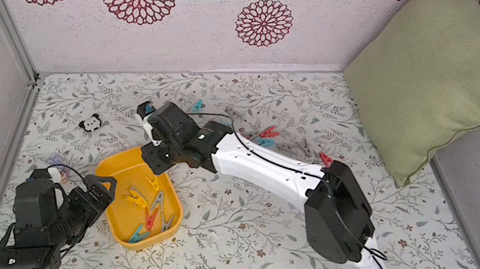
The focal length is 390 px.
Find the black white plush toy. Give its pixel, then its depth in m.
(89, 124), 1.090 m
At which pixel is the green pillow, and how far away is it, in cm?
(445, 65), 86.5 cm
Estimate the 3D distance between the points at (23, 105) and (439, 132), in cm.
115.8
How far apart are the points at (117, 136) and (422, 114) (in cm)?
77.5
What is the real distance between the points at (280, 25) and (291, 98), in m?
0.223
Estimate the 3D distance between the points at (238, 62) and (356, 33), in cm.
36.8
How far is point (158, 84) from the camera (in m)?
1.221
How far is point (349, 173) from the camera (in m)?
0.559
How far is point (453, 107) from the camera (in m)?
0.848
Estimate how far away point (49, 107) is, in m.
1.165
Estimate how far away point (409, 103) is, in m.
0.930
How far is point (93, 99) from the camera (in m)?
1.178
